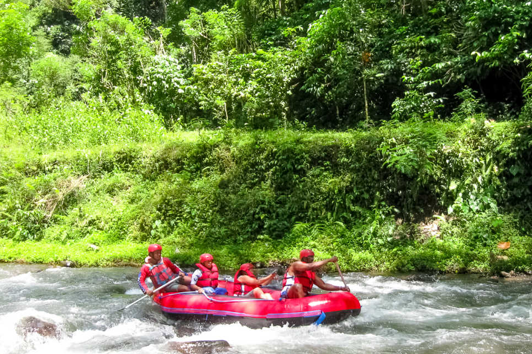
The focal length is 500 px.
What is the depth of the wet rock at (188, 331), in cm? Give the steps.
Edge pixels: (174, 330), (199, 327)
Real size ≈ 37.2 cm
Apparent size = √((199 - 174)² + (330 - 327)²) = 25 px
Depth = focal length × real size / apparent size = 500 × 37.2 / 25 = 744.0 cm
